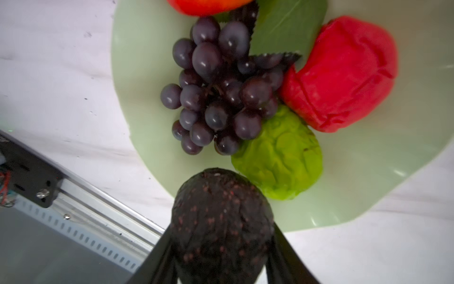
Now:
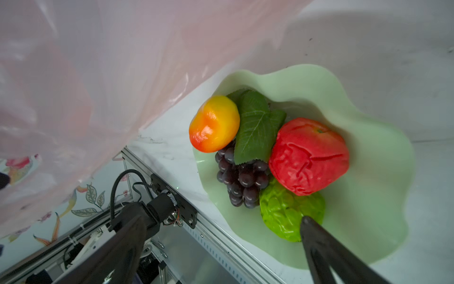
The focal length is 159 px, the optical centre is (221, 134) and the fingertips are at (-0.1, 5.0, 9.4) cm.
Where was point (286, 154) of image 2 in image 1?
[348, 55]
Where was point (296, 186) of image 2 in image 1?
[333, 115]
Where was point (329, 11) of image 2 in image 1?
out of view
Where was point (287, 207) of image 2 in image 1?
[305, 148]
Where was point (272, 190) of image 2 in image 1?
[284, 123]
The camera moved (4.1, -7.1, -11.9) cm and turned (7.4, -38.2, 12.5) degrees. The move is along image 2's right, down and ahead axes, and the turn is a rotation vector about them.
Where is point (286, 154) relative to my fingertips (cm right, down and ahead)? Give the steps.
Match in image 1: (348, 55)
Lens distortion: small
Corrected for the turn = (348, 55) rotated by (-7.4, 38.2, -12.5) degrees = (687, -118)
Shift in x = 687 - 286 = 401 px
Pixels from centre = 687 - 221 = 466 px
Depth = (focal length × move right - pixels from centre × move ahead) / shift = (159 × 4.1 - 466 × (-11.9)) / 401 = (651.9 - (-5545.4)) / 401 = 6197.3 / 401 = 15.5 cm
Right of the camera ≈ 6.4 cm
Down from the camera ≈ 1.8 cm
From the fingertips = (right, down, depth) - fingertips = (6.4, 1.8, 15.5) - (-0.1, 5.0, 9.4) = (6.5, -3.2, 6.1) cm
Would the fingertips close on that exact spot? no
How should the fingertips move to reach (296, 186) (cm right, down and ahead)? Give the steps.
Match in image 1: (333, 115)
Lens distortion: small
Corrected for the turn = (333, 115) rotated by (-7.4, 38.2, -12.5) degrees = (700, 35)
Shift in x = 700 - 296 = 404 px
Pixels from centre = 700 - 221 = 479 px
Depth = (focal length × move right - pixels from centre × move ahead) / shift = (159 × 4.1 - 479 × (-11.9)) / 404 = (651.9 - (-5700.1)) / 404 = 6352 / 404 = 15.7 cm
Right of the camera ≈ 7.5 cm
Down from the camera ≈ 4.8 cm
From the fingertips = (right, down, depth) - fingertips = (7.5, 4.8, 15.7) - (-0.1, 5.0, 9.4) = (7.6, -0.2, 6.3) cm
Would the fingertips close on that exact spot? no
